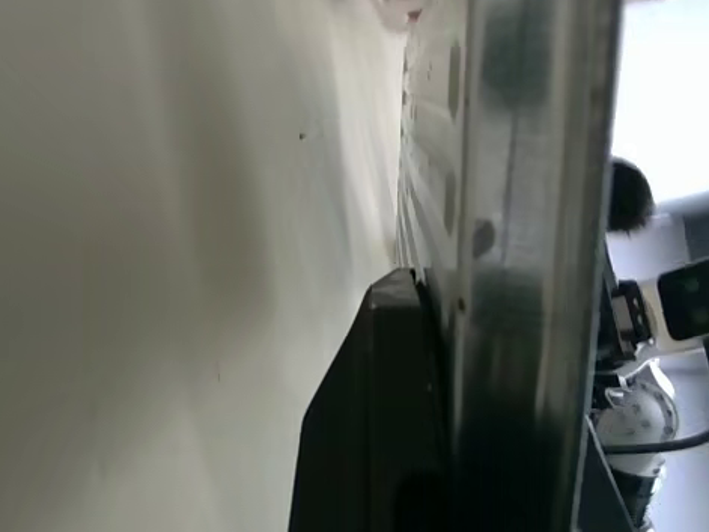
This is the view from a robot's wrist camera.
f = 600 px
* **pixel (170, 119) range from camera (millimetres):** 126
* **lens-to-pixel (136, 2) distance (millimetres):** 117
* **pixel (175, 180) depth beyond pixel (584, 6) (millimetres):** 76
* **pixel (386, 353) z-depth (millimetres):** 69
